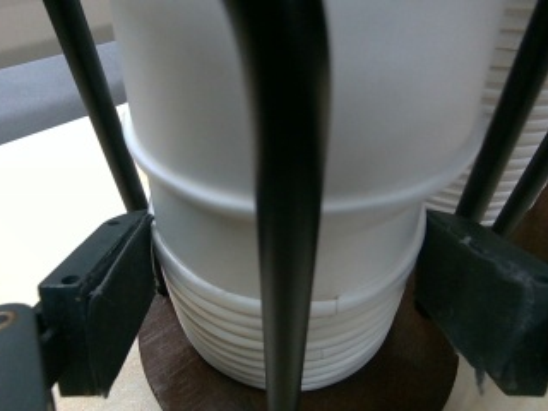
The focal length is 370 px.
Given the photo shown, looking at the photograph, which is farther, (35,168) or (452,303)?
(35,168)

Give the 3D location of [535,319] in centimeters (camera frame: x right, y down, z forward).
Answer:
(4.4, 1.9, 6.4)

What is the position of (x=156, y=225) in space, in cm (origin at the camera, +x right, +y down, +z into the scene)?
(-2.5, 0.4, 7.7)

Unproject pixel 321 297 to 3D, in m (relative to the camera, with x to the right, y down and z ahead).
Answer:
(0.008, 0.017, 0.067)

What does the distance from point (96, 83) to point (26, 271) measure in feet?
0.390

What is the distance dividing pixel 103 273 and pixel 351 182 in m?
0.049

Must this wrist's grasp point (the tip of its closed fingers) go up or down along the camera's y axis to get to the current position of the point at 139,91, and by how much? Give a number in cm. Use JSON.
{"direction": "up", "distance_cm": 2.4}

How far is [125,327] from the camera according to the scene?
0.250ft

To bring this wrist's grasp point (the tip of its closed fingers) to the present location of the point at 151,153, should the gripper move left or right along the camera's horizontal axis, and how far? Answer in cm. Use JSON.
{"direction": "left", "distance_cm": 2.3}

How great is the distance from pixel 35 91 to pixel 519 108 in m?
1.905

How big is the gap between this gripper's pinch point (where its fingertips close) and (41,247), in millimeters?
117

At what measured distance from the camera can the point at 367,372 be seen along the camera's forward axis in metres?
0.108

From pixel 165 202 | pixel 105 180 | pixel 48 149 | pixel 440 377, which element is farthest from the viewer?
pixel 48 149

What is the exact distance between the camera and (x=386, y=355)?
11.2cm

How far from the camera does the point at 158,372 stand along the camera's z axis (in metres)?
0.108

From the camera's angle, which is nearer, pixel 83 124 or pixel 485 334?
pixel 485 334

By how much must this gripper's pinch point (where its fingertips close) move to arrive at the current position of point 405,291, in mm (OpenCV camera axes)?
(36, 18, 0)

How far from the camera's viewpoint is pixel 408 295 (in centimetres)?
11.6

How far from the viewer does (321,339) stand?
7.6cm

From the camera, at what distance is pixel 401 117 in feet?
0.157

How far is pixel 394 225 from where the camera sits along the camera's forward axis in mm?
65

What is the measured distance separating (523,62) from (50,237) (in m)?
0.179

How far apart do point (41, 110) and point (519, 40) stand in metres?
1.706

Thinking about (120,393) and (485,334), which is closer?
(485,334)

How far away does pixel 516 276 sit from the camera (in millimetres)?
66

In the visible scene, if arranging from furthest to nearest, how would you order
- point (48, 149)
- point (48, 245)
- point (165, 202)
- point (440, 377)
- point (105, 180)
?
point (48, 149), point (105, 180), point (48, 245), point (440, 377), point (165, 202)

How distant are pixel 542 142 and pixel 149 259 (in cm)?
10.6
